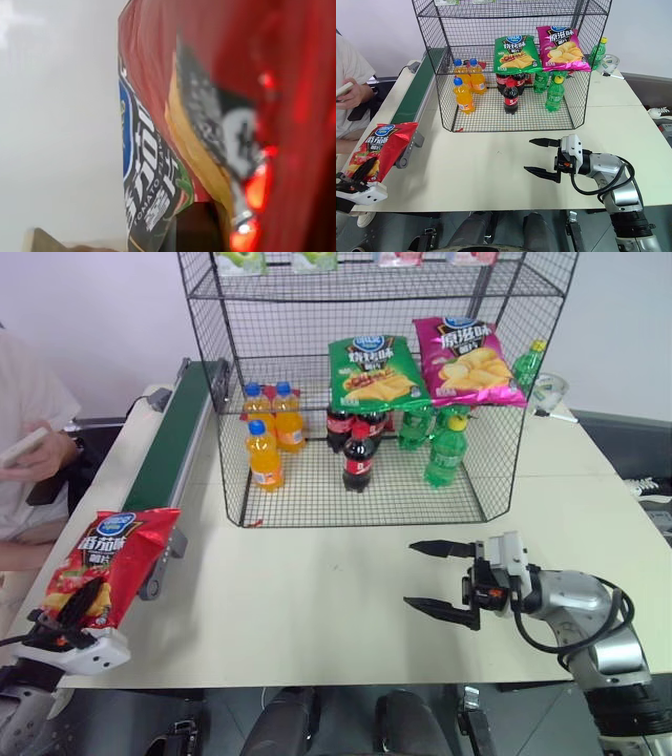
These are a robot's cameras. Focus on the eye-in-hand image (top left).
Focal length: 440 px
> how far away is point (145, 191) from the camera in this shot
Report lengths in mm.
Measured from the camera, point (145, 191) is 133 millimeters away.
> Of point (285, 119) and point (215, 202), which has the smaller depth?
In this photo, of point (285, 119) and point (215, 202), the one closer to the camera is point (285, 119).
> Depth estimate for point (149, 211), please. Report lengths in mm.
Point (149, 211) lies at roughly 129 millimeters from the camera.
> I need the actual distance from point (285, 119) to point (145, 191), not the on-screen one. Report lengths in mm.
distance from point (285, 119) to point (145, 191) is roughly 82 millimeters
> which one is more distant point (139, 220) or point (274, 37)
Of point (139, 220) and point (274, 37), the more distant from the viewpoint is point (139, 220).
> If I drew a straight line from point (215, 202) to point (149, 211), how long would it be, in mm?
distance from point (215, 202) to point (149, 211) is roughly 48 millimeters
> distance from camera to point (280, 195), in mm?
Point (280, 195) appears at a camera distance of 56 millimeters.
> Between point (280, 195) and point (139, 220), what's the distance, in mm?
The actual distance between point (280, 195) and point (139, 220) is close to 85 millimeters.
